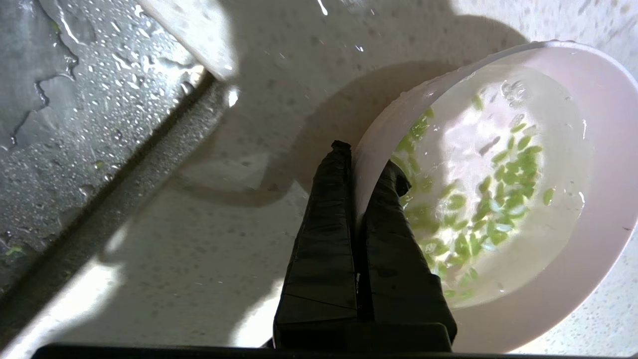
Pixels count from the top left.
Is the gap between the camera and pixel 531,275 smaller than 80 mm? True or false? false
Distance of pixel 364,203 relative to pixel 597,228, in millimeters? 145 mm
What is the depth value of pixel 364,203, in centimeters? 10.8 cm
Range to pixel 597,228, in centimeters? 16.9 cm
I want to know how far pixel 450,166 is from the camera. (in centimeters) 16.0 cm
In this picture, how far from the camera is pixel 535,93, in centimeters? 15.1 cm
